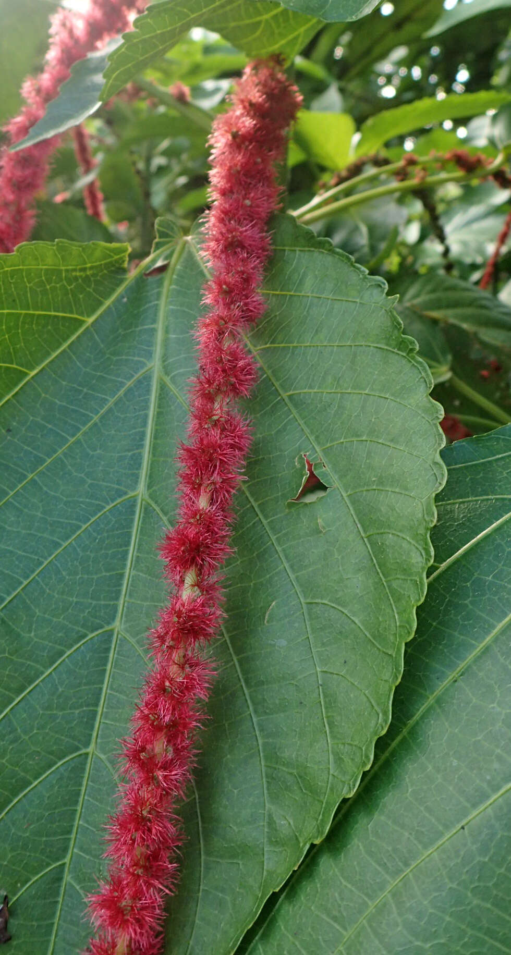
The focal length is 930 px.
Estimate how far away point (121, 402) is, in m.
0.363
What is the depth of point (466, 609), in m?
0.312
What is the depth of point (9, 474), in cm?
35.2
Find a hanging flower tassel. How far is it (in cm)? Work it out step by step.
Pixel: (86, 168)
Edges: (77, 126), (100, 221)
Apparent size = √((100 − 77)² + (221 − 126)²) = 98 px
True size ≈ 5.9 cm
Depth = focal length × true size / apparent size = 930 × 5.9 / 98 = 56.0 cm
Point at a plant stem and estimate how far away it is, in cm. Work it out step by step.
Pixel: (393, 188)
Edges: (294, 213), (500, 163)
Apparent size = √((500 − 294)² + (213 − 163)²) = 212 px
True size ≈ 10.2 cm
Depth = focal length × true size / apparent size = 930 × 10.2 / 212 = 44.7 cm
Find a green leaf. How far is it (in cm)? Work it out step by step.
Pixel: (73, 98)
Edges: (14, 152), (119, 40)
Apparent size = √((119 − 14)² + (152 − 40)²) = 154 px
True size ≈ 6.0 cm
Depth = focal length × true size / apparent size = 930 × 6.0 / 154 = 36.2 cm
